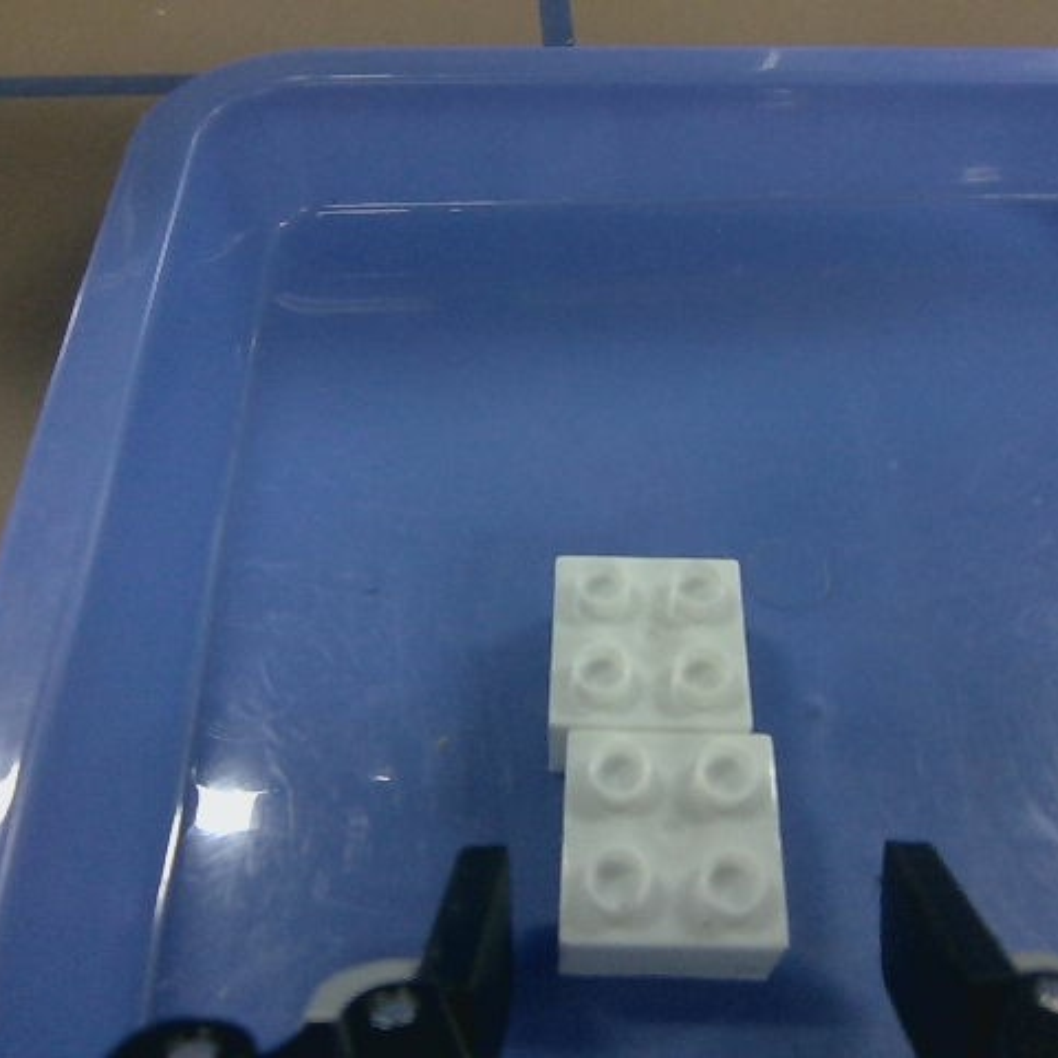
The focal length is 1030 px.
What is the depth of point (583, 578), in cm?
17.4
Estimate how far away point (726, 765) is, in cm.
15.5
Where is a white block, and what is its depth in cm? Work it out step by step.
Pixel: (671, 843)
Edge pixels: (672, 974), (677, 734)
Apparent span = √((677 − 672)² + (974 − 734)²) = 240 px
True span ≈ 3.4 cm
Distance from the camera = focal length × true span ÷ apparent span = 1030 × 3.4 ÷ 240 = 14.6 cm
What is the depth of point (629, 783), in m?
0.153
